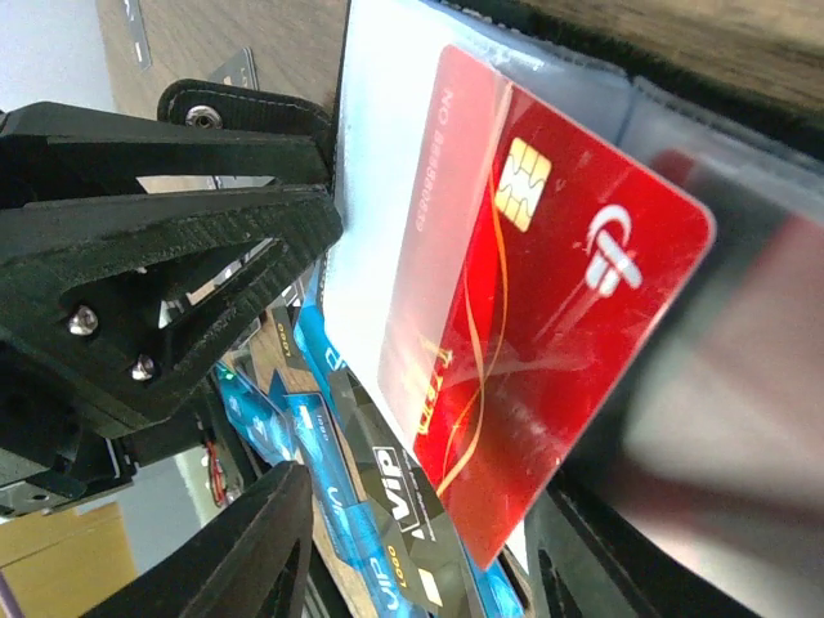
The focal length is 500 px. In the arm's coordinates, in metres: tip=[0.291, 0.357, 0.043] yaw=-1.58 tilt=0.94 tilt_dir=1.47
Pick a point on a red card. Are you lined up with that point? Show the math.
Red card: pixel (587, 243)
Where the gripper would land if lowered vertically: (467, 465)
Offset right in the picture ≈ 0.023 m
Offset up in the picture ≈ 0.051 m
Picture right, in the arm's axes = (cos(yaw), sin(yaw)) = (cos(-1.58), sin(-1.58)) = (-0.009, -1.000)
Picture up, in the arm's axes = (-sin(yaw), cos(yaw)) = (1.000, -0.009)
Move = offset right * picture right + offset up * picture up = 0.023 * (-0.009, -1.000) + 0.051 * (1.000, -0.009) = (0.051, -0.023) m
New position = tip + move = (0.291, 0.357) + (0.051, -0.023) = (0.342, 0.334) m
Length of the move = sqrt(0.051^2 + (-0.023)^2) = 0.056 m
Lined up (within 0.02 m)? 0.056 >= 0.02, so no
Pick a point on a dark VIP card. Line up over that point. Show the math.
Dark VIP card: pixel (144, 48)
Where the gripper would land if lowered vertically: (467, 465)
Offset right in the picture ≈ -0.318 m
Offset up in the picture ≈ 0.108 m
Picture right, in the arm's axes = (cos(yaw), sin(yaw)) = (cos(-1.58), sin(-1.58)) = (-0.009, -1.000)
Picture up, in the arm's axes = (-sin(yaw), cos(yaw)) = (1.000, -0.009)
Move = offset right * picture right + offset up * picture up = -0.318 * (-0.009, -1.000) + 0.108 * (1.000, -0.009) = (0.111, 0.317) m
New position = tip + move = (0.291, 0.357) + (0.111, 0.317) = (0.402, 0.674) m
Length of the move = sqrt(0.111^2 + 0.317^2) = 0.336 m
Lined up before moving (within 0.02 m)? 0.336 >= 0.02, so no
